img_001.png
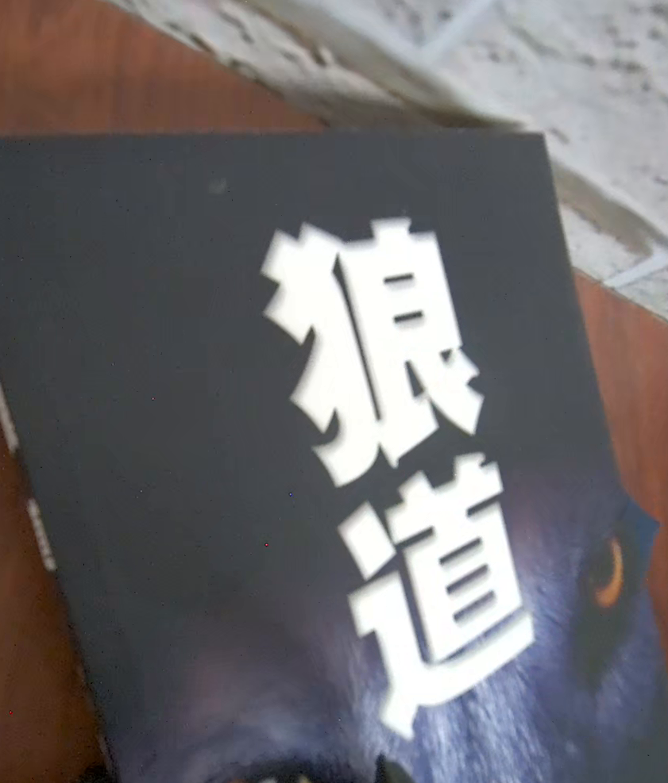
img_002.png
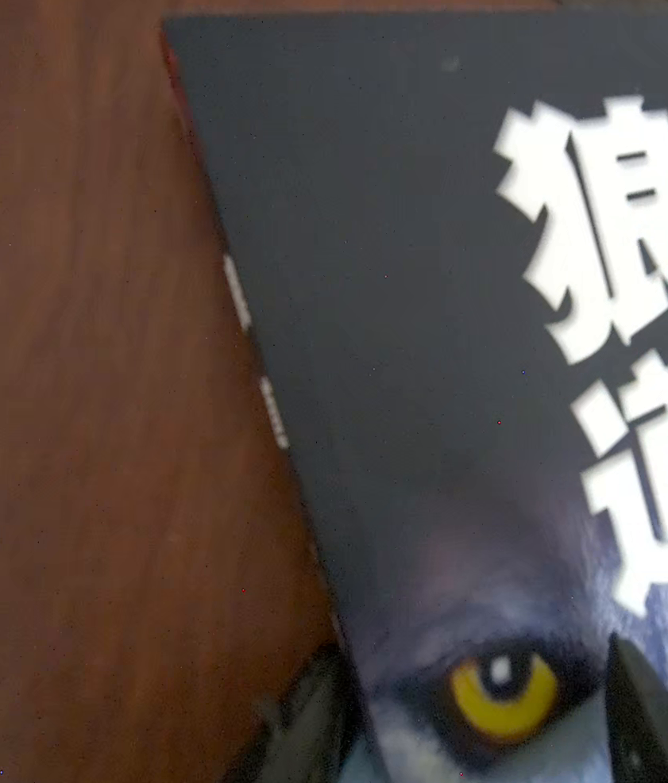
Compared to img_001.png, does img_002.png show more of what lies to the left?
Yes.
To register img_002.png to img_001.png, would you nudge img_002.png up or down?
Down.
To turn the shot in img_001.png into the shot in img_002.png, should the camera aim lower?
Yes.
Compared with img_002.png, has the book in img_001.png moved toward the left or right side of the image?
Left.
